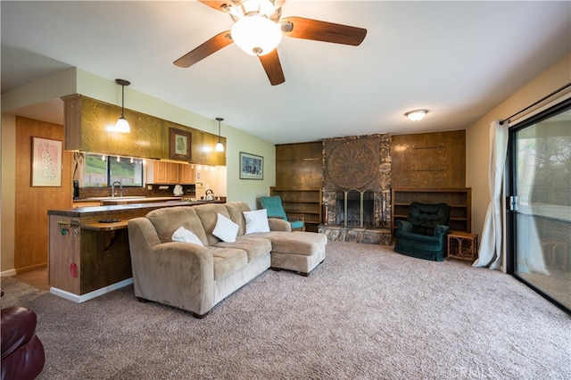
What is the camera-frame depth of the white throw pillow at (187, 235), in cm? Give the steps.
Edges: (171, 238), (203, 243)
Actual span parallel to the image plane ≈ 35.3 cm
Span in the image = √((203 − 171)² + (243 − 238)²) = 32 px
Focal length ≈ 240 px
Distance from the camera = focal length × actual span ÷ span in the image = 240 × 35.3 ÷ 32 = 264.8 cm
